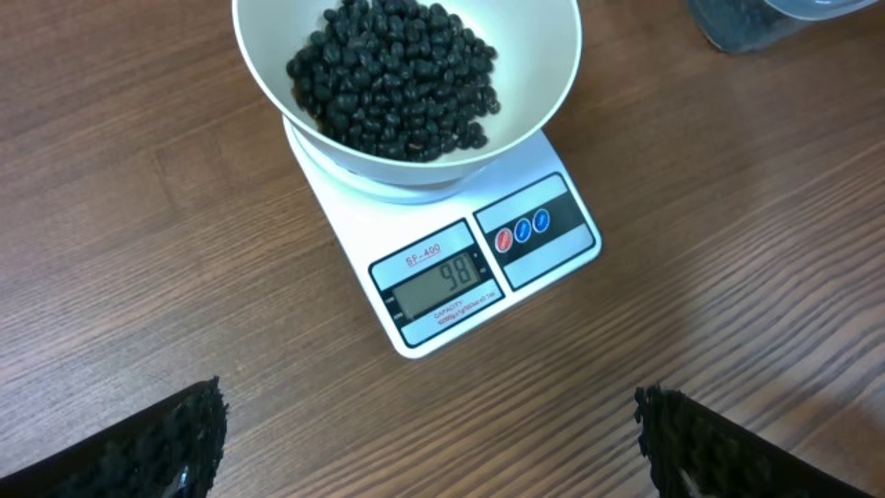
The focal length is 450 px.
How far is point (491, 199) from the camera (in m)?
0.285
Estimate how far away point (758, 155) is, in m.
0.353
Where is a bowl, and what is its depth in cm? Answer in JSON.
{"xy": [530, 28], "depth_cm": 26.3}
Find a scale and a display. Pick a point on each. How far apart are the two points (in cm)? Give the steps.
Scale: pixel (459, 244), depth ≈ 27.7 cm
Display: pixel (452, 275), depth ≈ 27.3 cm
Difference across the image ≈ 2.0 cm
Depth difference = 27.7 − 27.3 = 0.4 cm
Total distance = √(difference across the image² + depth difference²) = √(2.0² + 0.4²) = 2.0 cm
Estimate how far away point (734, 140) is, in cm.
35.3
